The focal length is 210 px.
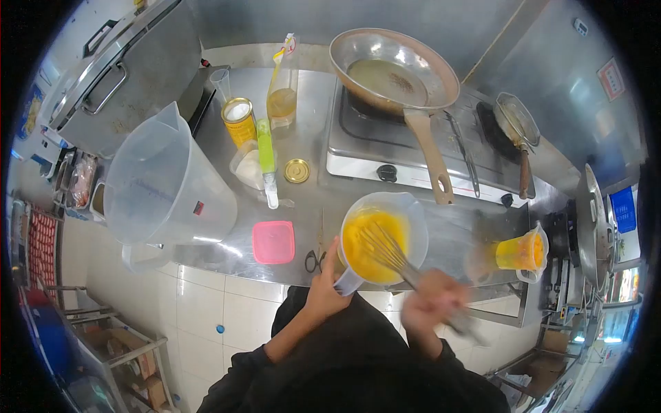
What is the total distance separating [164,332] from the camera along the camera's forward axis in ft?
3.417

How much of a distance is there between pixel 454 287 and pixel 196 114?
0.730 meters

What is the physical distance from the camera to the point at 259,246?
0.464 meters

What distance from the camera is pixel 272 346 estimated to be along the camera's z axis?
1.029 feet

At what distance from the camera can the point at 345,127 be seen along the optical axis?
444 mm

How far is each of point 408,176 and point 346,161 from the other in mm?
149

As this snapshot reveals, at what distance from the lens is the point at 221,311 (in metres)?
1.153

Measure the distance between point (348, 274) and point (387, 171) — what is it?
0.255 meters

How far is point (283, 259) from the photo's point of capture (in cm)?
46.5

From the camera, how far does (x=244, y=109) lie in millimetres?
416

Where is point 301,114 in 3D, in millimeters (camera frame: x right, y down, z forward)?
(-84, -286, 570)

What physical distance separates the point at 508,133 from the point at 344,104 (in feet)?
1.555

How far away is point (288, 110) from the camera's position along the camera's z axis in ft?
1.598

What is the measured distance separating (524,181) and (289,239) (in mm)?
628

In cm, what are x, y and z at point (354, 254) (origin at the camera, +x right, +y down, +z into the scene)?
(4.6, 8.2, 40.2)

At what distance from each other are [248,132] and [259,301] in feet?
3.779

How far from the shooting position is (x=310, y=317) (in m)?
0.332

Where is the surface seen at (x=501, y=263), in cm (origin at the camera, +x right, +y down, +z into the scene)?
(55.9, 16.9, 50.7)
